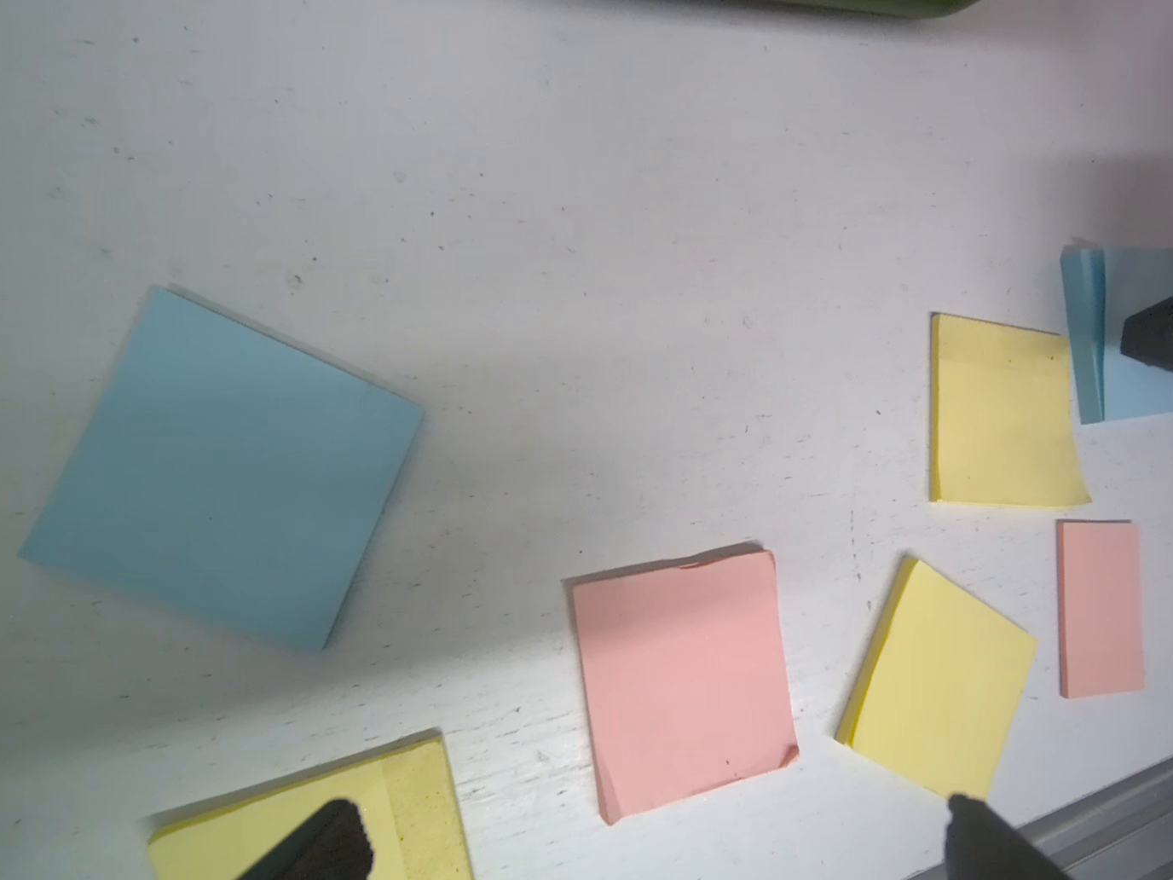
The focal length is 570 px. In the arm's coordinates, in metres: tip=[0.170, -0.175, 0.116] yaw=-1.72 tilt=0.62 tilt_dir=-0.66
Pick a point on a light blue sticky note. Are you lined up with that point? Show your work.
Light blue sticky note: at (236, 460)
Going straight down, the gripper lands at: (565, 679)
Offset right in the image ≈ -0.097 m
Offset up in the image ≈ 0.067 m
Image right, in the arm's axes = (cos(yaw), sin(yaw)) = (cos(-1.72), sin(-1.72)) = (-0.149, -0.989)
Image up, in the arm's axes = (-sin(yaw), cos(yaw)) = (0.989, -0.149)
Move = offset right * image right + offset up * image up = -0.097 * (-0.149, -0.989) + 0.067 * (0.989, -0.149) = (0.081, 0.086) m
Target = tip + move = (0.170, -0.175) + (0.081, 0.086) = (0.251, -0.089) m
Distance to move = sqrt(0.081^2 + 0.086^2) = 0.118 m
Lined up (within 0.02 m)? 0.118 >= 0.02, so no
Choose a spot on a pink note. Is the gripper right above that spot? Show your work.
Pink note: at (673, 630)
Going straight down, the gripper lands at: (565, 679)
Offset right in the image ≈ 0.038 m
Offset up in the image ≈ 0.014 m
Image right, in the arm's axes = (cos(yaw), sin(yaw)) = (cos(-1.72), sin(-1.72)) = (-0.149, -0.989)
Image up, in the arm's axes = (-sin(yaw), cos(yaw)) = (0.989, -0.149)
Move = offset right * image right + offset up * image up = 0.038 * (-0.149, -0.989) + 0.014 * (0.989, -0.149) = (0.008, -0.040) m
Target = tip + move = (0.170, -0.175) + (0.008, -0.040) = (0.178, -0.215) m
Distance to move = sqrt(0.008^2 + (-0.040)^2) = 0.041 m
Lined up (within 0.02 m)? 0.041 >= 0.02, so no
